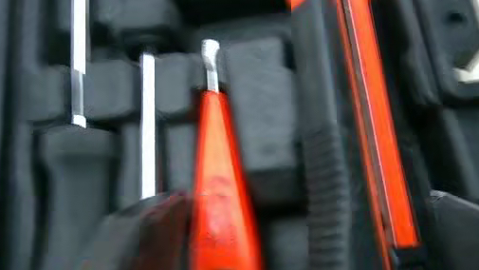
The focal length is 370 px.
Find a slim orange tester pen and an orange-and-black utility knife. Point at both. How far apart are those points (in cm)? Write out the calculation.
Slim orange tester pen: at (214, 266), depth ≈ 10.2 cm
Orange-and-black utility knife: at (343, 190), depth ≈ 8.6 cm
Offset across the image ≈ 3.9 cm
Depth offset = 10.2 - 8.6 = 1.6 cm
Distance = √(offset across the image² + depth offset²) = √(3.9² + 1.6²) = 4.2 cm
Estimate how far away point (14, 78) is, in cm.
12.0
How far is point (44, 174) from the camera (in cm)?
11.3
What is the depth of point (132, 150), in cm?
11.6
